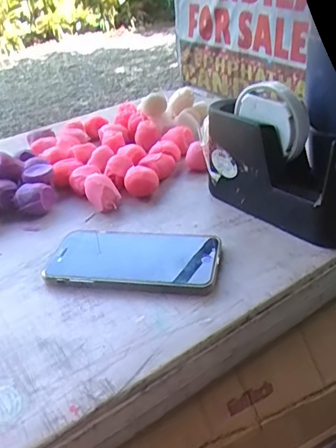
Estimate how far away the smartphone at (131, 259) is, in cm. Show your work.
Edge pixels: (51, 256), (219, 264)
Actual size parallel to the image plane ~ 16.0 cm
Apparent size = sqrt((219 - 51)**2 + (264 - 256)**2) = 168 px
Focal length ~ 460 px
Distance from the camera = focal length * actual size / apparent size = 460 * 16.0 / 168 = 43.8 cm
